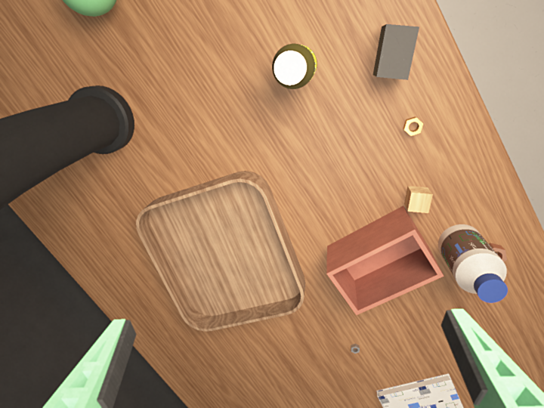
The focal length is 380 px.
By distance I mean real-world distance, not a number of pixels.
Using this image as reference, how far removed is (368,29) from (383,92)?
0.073 m

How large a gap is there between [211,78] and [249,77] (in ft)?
0.164

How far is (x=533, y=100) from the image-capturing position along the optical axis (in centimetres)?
103.0

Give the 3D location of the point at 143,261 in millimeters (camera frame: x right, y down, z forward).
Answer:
(-205, 91, 598)

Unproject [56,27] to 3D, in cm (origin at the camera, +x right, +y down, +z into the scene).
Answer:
(-27.6, -22.6, 48.1)

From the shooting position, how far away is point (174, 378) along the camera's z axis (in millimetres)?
686

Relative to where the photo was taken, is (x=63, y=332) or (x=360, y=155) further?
(x=63, y=332)

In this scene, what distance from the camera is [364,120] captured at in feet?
1.541

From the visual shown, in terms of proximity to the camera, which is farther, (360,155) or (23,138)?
(360,155)

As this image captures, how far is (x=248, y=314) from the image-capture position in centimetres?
58.3

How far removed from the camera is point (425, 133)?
0.465 meters

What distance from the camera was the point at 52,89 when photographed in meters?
0.513

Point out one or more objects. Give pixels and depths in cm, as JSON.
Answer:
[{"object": "bin", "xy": [384, 266], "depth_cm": 53.7}, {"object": "tray", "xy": [224, 252], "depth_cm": 56.7}, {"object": "nut", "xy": [416, 129], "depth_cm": 46.0}, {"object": "block", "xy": [395, 51], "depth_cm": 40.0}, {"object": "bottle", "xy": [294, 66], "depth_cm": 35.1}]

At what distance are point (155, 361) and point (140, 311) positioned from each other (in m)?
0.109

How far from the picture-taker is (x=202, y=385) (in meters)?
0.683

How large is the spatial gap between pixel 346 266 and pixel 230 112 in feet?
0.806

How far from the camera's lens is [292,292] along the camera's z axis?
0.576 m
